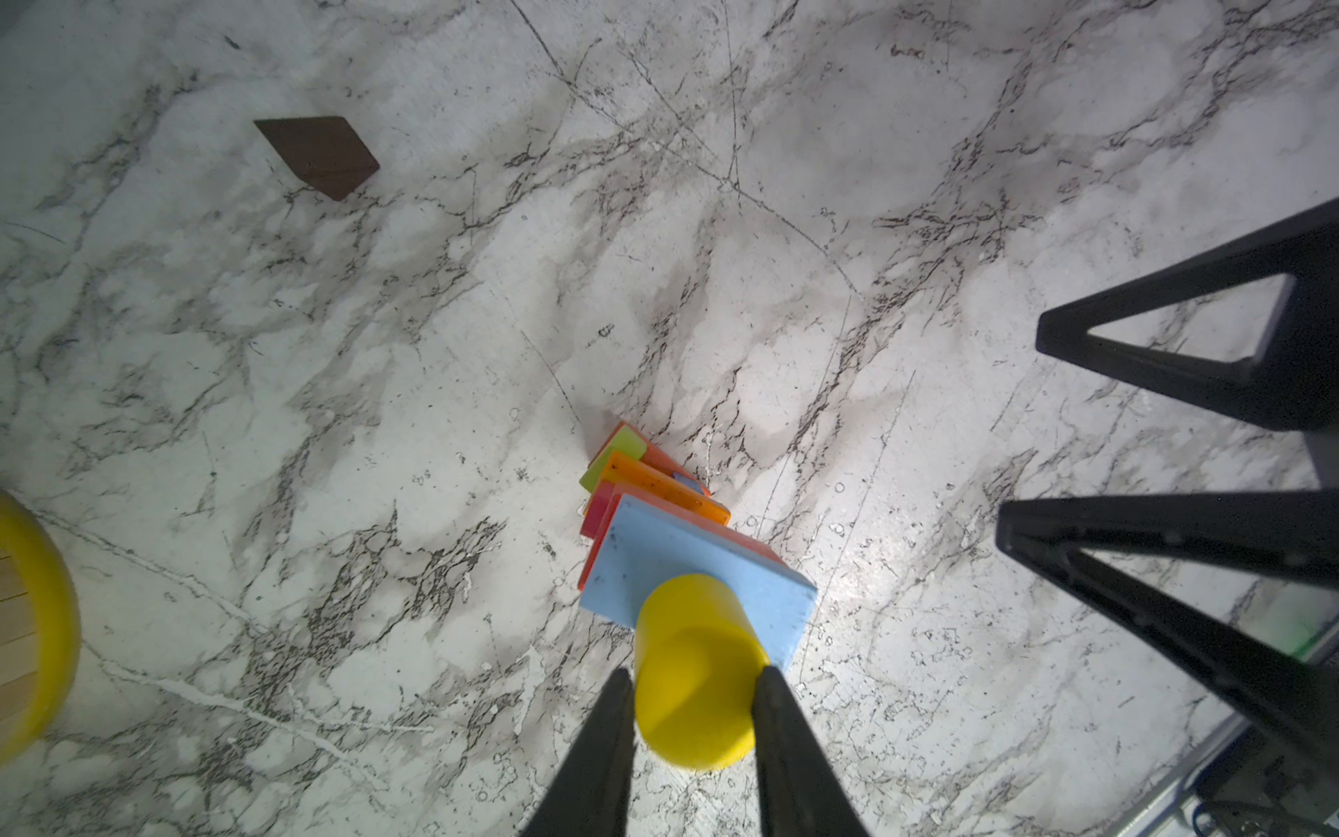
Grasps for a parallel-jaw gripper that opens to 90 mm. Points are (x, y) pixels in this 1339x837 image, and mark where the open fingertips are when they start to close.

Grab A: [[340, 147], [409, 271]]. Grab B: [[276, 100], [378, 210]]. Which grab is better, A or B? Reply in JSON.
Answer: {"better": "B", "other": "finger_hits_object"}

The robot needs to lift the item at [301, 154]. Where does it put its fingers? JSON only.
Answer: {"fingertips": [[293, 93], [352, 227]]}

